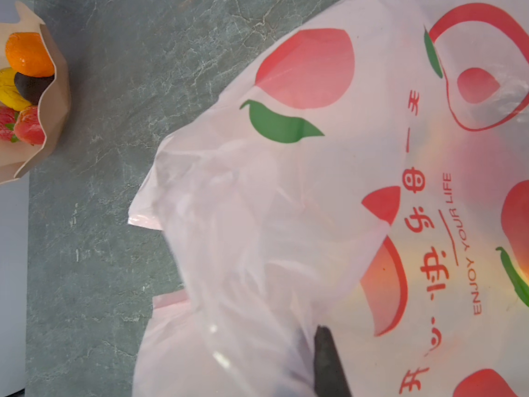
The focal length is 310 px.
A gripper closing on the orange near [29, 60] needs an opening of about 2.1 inches.
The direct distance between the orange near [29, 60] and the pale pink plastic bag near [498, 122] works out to 22.3 inches.
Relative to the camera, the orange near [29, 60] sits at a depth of 16.9 inches.
